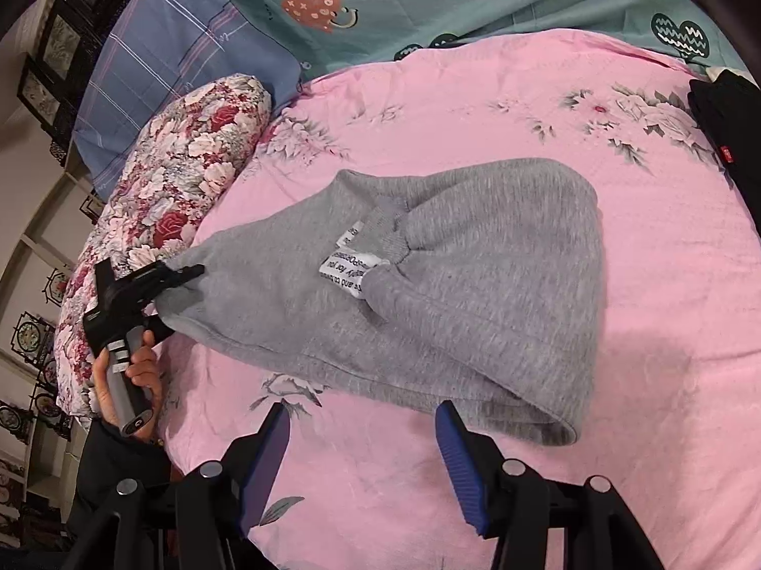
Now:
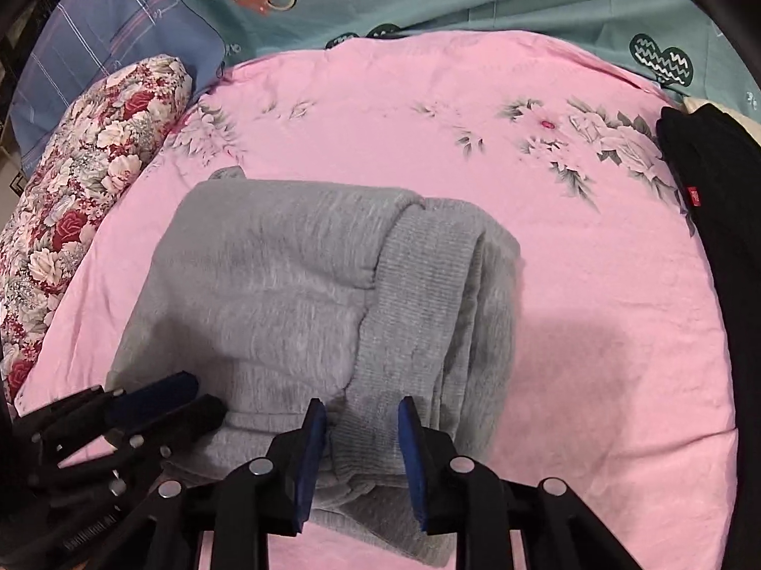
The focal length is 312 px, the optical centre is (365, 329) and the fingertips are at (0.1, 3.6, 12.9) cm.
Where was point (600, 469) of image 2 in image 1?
[688, 368]
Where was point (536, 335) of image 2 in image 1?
[620, 267]
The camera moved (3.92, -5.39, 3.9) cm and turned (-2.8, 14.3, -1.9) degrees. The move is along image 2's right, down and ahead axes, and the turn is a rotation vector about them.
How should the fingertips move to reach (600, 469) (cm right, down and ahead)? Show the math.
Match in image 1: (688, 368)
Lens distortion: too large to triangulate
Estimated depth ~ 12.5 cm
Right of the camera ~ 13.3 cm
Down from the camera ~ 7.9 cm
From the fingertips = (right, down, depth) - fingertips = (13.3, 7.9, 12.5) - (0.1, 3.6, 12.9) = (13.2, 4.3, -0.4) cm
Between the fingers? no
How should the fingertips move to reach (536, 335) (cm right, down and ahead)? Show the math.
Match in image 1: (620, 267)
Lens distortion: too large to triangulate
Estimated depth ~ 16.9 cm
Right of the camera ~ 10.4 cm
Down from the camera ~ 0.4 cm
From the fingertips = (right, down, depth) - fingertips = (10.4, 0.4, 16.9) - (0.1, 3.6, 12.9) = (10.3, -3.2, 4.0) cm
Between the fingers? no
